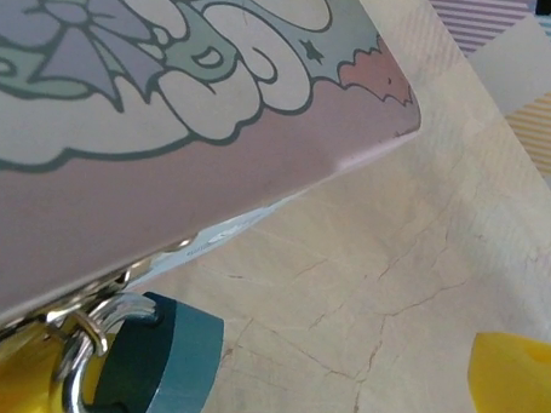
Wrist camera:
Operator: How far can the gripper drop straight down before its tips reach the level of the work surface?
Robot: Around 0.044 m
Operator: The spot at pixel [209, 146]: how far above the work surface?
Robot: Around 0.073 m
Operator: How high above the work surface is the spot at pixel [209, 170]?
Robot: Around 0.073 m
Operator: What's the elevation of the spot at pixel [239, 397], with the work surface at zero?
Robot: Around 0.000 m
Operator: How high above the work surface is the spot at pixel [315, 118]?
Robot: Around 0.075 m
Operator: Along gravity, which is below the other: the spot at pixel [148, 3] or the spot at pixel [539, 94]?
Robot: The spot at pixel [539, 94]
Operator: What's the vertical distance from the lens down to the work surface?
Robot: Around 0.112 m
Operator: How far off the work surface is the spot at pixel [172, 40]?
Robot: Around 0.074 m
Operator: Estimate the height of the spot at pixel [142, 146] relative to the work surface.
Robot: Around 0.073 m
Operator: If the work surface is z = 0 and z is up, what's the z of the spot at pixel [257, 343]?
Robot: Around 0.000 m
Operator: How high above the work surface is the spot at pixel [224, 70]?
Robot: Around 0.075 m
